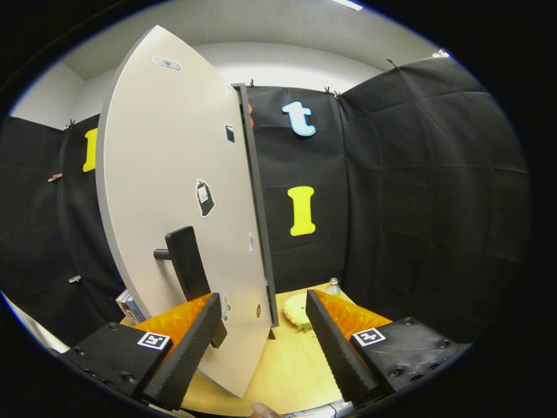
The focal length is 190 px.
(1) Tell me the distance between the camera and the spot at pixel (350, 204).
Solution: Its depth is about 1018 mm.
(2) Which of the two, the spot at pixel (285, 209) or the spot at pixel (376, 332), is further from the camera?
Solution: The farther one is the spot at pixel (285, 209).
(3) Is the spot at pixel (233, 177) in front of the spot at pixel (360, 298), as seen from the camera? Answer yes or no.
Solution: yes
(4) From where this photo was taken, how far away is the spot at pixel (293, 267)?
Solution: Estimated at 1000 mm.
